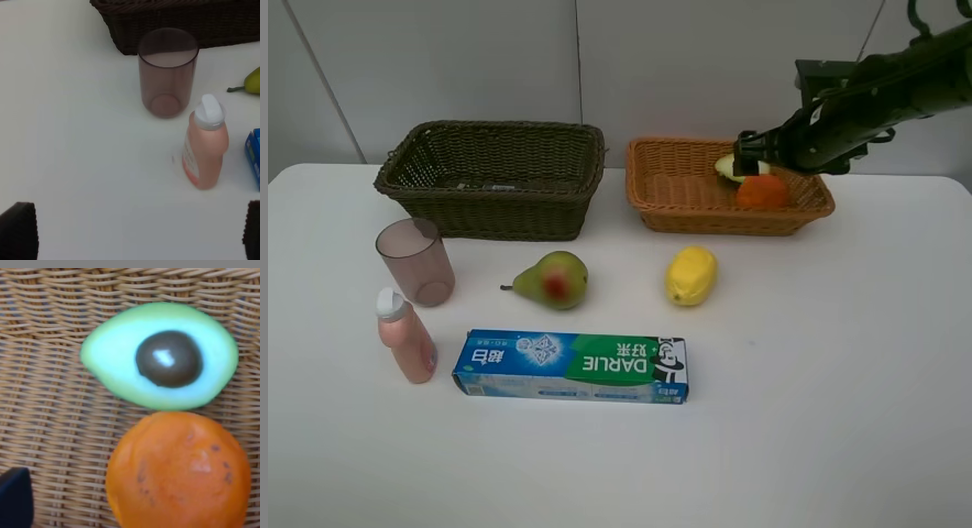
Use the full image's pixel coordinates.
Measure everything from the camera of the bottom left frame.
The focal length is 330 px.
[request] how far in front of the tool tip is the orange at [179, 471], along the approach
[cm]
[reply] 2.9 centimeters
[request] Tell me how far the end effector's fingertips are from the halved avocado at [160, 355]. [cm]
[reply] 7.9 centimeters
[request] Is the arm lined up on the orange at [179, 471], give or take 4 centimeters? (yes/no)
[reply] yes
